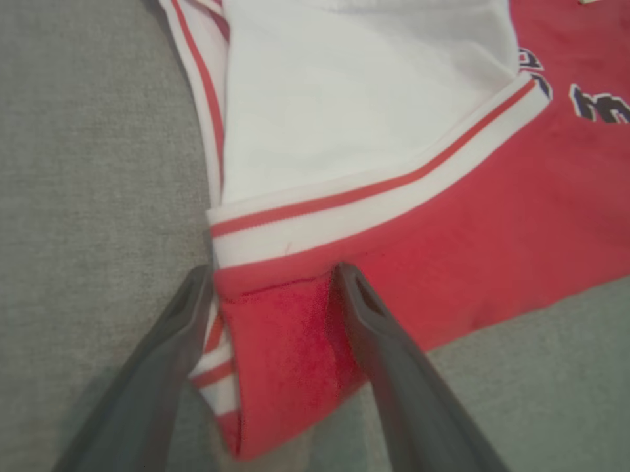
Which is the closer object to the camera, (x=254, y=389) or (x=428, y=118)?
(x=254, y=389)

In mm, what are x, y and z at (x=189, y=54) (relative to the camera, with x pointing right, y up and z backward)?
(-47, 68, -118)

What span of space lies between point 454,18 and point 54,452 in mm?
202

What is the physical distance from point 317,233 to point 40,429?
0.091 m

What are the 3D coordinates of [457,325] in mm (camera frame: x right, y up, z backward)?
(50, -32, -119)

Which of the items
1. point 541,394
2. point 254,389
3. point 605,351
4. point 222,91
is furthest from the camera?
point 605,351

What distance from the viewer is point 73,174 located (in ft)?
0.298

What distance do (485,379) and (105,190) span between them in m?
0.150

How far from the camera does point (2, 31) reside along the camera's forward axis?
0.099m

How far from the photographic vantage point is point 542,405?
0.137 meters

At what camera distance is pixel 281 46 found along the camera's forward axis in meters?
0.130

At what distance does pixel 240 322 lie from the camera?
9.1 centimetres

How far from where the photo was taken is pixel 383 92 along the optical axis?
14.0cm

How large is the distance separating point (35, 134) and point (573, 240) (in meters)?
0.215

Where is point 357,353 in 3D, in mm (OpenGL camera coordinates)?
(12, -32, -89)

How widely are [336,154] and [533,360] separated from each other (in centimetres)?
11.8

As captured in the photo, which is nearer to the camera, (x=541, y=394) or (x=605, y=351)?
(x=541, y=394)

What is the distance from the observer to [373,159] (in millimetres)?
127

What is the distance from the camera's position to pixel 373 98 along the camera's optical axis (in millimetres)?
137

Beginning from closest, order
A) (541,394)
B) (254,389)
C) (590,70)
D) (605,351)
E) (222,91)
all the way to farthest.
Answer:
1. (254,389)
2. (222,91)
3. (541,394)
4. (605,351)
5. (590,70)

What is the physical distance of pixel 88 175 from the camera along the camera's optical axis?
0.093 m

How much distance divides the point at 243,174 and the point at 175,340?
0.187 ft

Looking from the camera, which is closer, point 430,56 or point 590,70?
point 430,56
